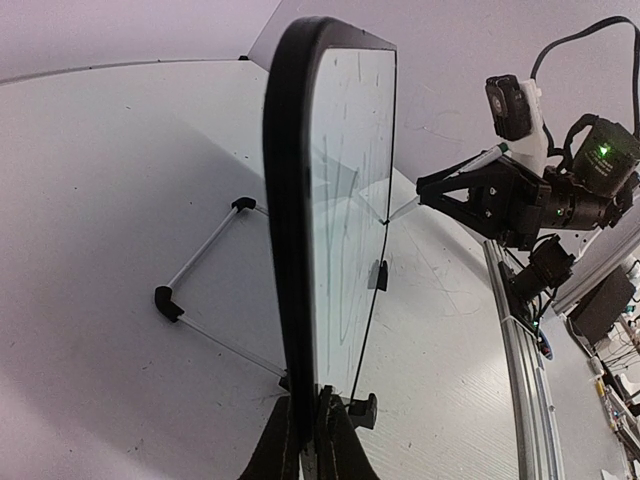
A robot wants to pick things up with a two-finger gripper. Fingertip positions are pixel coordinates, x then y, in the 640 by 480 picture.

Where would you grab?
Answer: [[148, 286], [184, 327]]

